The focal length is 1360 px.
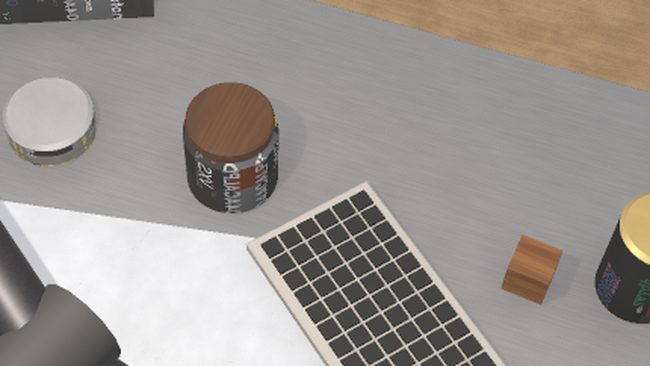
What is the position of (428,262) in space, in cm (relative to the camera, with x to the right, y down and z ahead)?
(9.2, 7.1, 122.1)

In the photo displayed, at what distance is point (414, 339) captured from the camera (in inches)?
46.38

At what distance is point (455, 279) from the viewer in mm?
1228

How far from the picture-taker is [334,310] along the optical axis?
1.187 meters

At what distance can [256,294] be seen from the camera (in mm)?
1212

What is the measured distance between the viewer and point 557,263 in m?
1.196

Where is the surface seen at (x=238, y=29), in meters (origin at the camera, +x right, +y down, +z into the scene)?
(-0.087, -0.154, 1.370)

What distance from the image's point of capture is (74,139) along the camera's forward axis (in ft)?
4.120

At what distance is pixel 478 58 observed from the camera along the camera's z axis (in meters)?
1.360

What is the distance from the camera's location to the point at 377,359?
3.819ft

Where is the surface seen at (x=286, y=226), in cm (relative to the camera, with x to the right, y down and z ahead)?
(-3.5, 3.9, 123.4)

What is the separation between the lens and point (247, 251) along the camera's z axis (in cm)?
123.5
